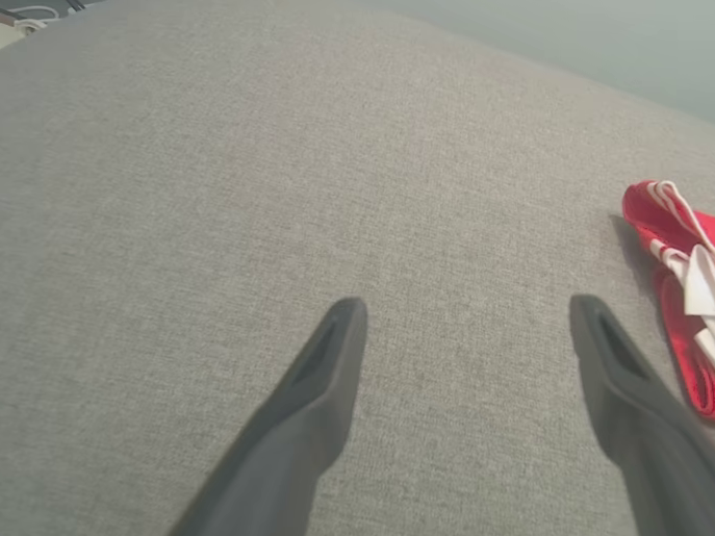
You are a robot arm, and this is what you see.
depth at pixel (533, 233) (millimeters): 252
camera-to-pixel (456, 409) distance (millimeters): 189
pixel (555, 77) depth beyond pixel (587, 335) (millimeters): 338
